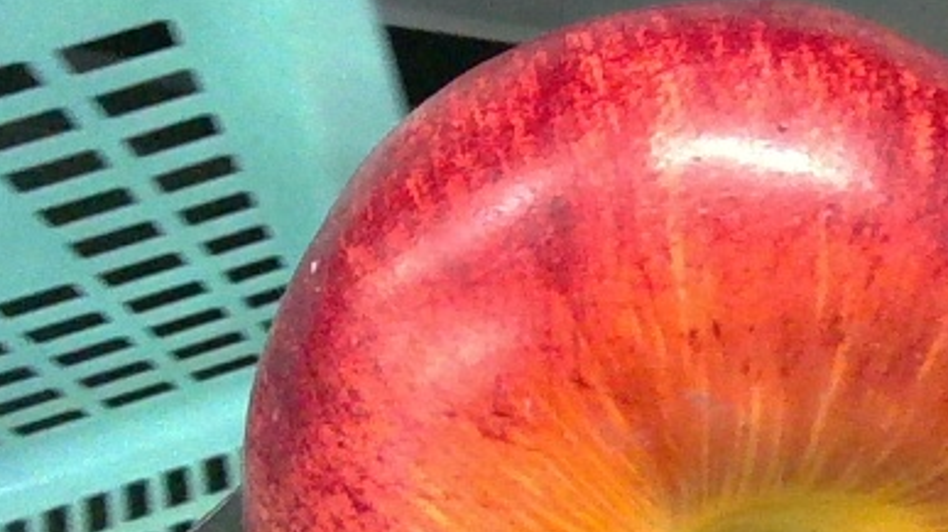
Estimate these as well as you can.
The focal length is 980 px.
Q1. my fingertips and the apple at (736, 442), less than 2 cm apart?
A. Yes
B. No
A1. B.

